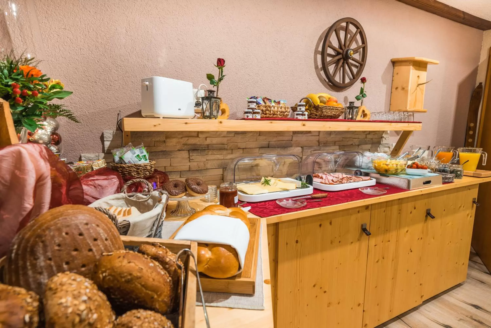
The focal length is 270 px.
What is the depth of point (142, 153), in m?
1.322
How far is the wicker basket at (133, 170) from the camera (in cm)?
126.8
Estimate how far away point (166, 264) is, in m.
0.497
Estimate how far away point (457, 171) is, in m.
2.234
